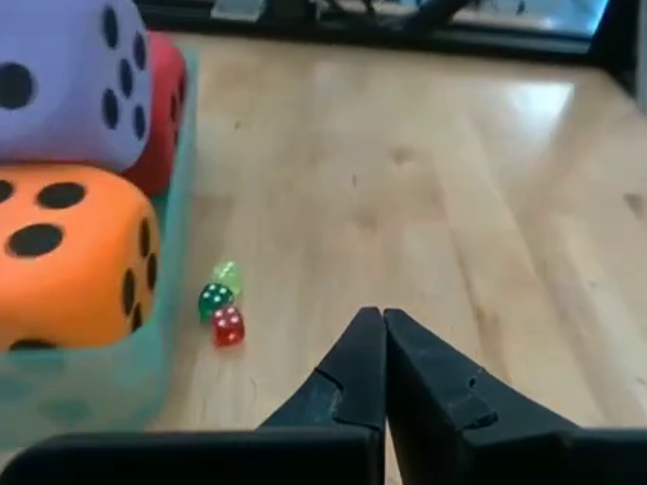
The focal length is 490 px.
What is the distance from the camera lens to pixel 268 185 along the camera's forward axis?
0.33 m

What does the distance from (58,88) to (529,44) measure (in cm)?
50.7

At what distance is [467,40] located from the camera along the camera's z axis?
529 mm

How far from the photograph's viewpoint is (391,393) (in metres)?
0.09

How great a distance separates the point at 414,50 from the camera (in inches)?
20.89

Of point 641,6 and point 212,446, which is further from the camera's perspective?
point 641,6

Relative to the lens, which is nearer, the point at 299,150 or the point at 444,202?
the point at 444,202

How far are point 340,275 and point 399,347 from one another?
0.619ft

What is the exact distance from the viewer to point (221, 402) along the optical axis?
0.21 metres

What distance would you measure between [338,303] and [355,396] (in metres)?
0.19

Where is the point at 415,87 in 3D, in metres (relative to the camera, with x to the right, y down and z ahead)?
(0.088, -0.148, 0.465)

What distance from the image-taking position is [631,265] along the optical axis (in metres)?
0.30

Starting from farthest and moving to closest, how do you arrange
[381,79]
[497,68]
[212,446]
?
[497,68], [381,79], [212,446]

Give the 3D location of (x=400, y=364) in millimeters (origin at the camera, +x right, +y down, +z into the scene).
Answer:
(13, 21, 84)

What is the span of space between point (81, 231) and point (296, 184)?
0.18 metres

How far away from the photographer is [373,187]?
1.112ft

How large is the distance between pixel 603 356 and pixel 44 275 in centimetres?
25.0

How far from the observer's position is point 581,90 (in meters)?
0.49

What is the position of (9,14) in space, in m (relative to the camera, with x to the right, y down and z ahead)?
(-0.113, -0.082, 0.178)

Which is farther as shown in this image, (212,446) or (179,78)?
(179,78)

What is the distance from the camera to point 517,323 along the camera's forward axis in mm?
256

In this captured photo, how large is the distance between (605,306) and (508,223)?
0.08 metres

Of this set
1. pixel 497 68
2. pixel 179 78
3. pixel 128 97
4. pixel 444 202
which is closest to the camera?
pixel 128 97
